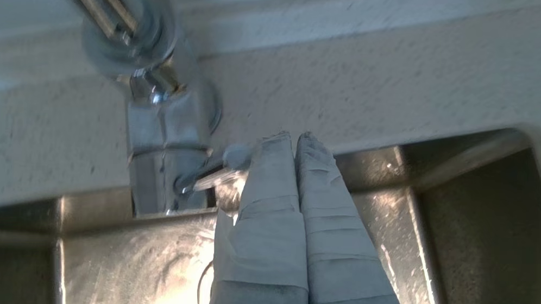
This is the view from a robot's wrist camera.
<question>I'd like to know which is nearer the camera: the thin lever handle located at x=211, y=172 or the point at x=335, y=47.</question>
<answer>the thin lever handle located at x=211, y=172</answer>
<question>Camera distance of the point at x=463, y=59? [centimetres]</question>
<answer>approximately 28.5 centimetres</answer>
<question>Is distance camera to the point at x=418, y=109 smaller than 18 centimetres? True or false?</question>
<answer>false</answer>
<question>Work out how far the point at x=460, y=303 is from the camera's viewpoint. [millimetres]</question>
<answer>approximately 381 millimetres</answer>
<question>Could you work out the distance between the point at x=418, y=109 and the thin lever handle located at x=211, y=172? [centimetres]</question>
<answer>approximately 17.6 centimetres</answer>
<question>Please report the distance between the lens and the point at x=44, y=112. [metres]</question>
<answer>approximately 0.273 metres</answer>
